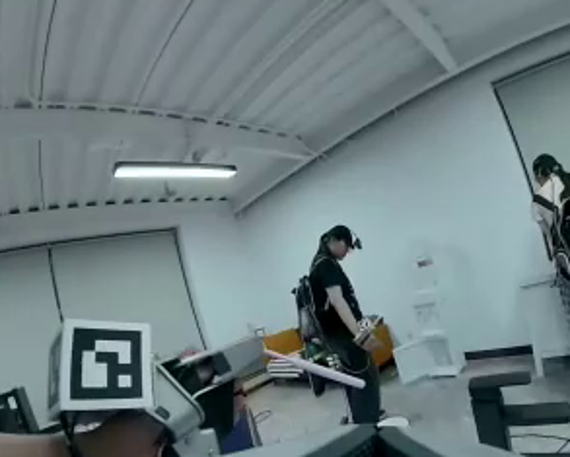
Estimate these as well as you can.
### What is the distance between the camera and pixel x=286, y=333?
The depth is 392 centimeters.

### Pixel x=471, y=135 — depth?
Roughly 229 centimeters.

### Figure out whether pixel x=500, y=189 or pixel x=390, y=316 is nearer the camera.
Pixel x=500, y=189 is closer to the camera.

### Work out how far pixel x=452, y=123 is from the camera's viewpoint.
About 243 centimeters from the camera.

